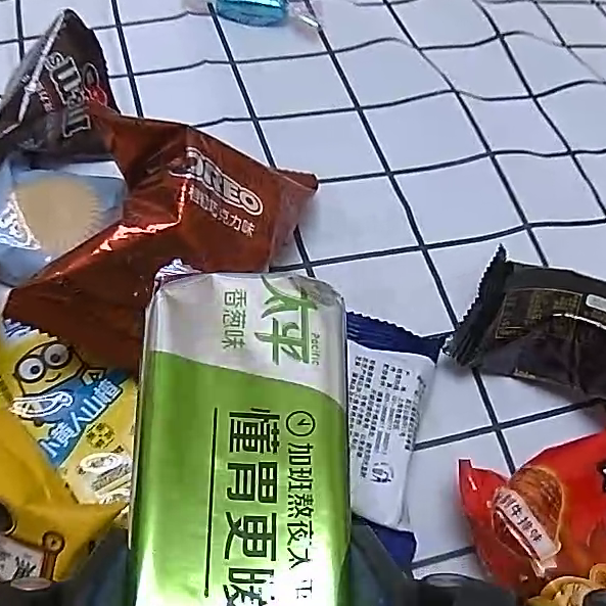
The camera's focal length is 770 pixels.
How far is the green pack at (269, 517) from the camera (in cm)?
14.3
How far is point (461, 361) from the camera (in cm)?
25.9
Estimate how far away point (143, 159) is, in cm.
23.7
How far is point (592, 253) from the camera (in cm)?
29.4
